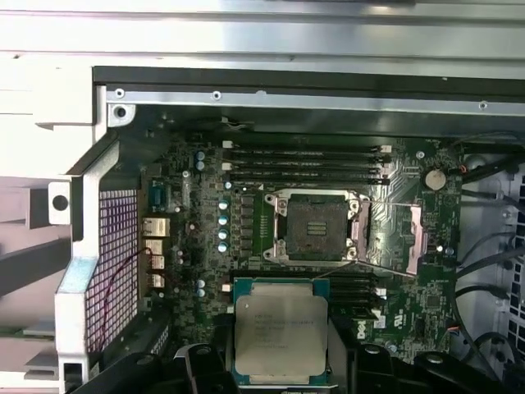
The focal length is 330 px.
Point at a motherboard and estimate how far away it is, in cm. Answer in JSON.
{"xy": [354, 211], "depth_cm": 31.7}
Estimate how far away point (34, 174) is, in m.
0.335
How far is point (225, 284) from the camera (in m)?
0.311
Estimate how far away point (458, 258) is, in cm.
33.9
